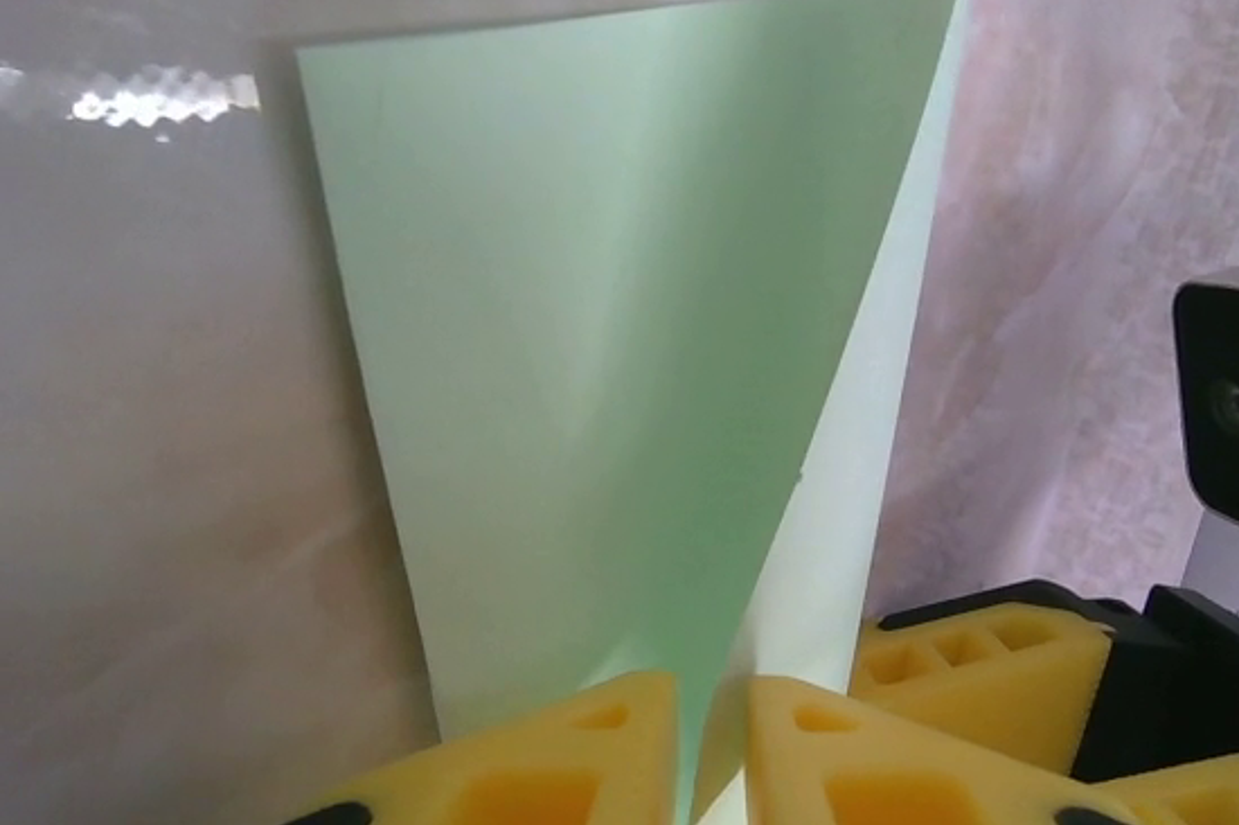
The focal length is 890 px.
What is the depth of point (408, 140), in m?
0.068
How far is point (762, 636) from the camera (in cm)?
10.9
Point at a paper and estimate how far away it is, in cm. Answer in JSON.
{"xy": [613, 226], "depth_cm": 8.4}
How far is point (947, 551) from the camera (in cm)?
18.4
